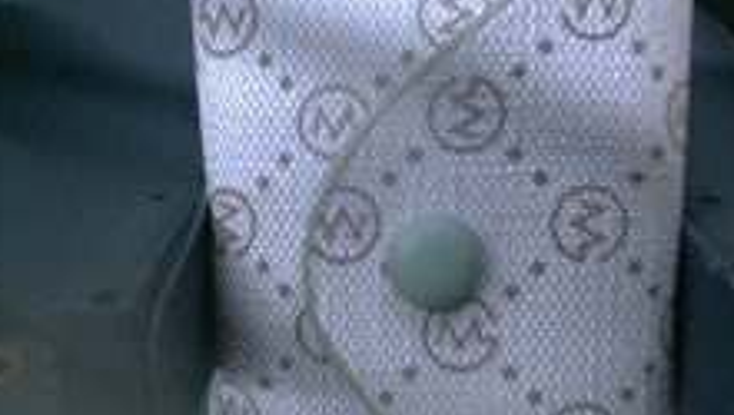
Point (x=124, y=48) appears at a camera distance of 189 millimeters.
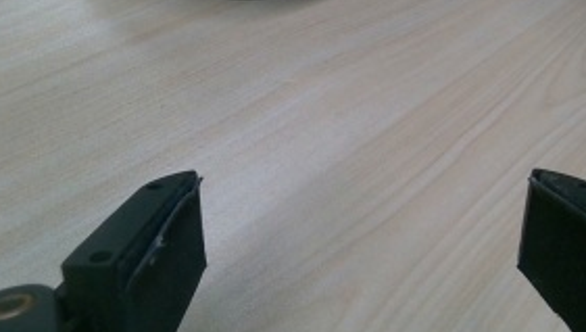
Point (x=401, y=21) appears at a camera distance of 216 millimeters.
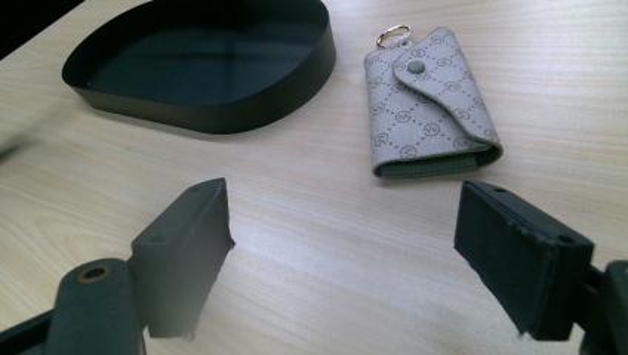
Point (x=187, y=227) appears at a camera distance of 71 millimeters.
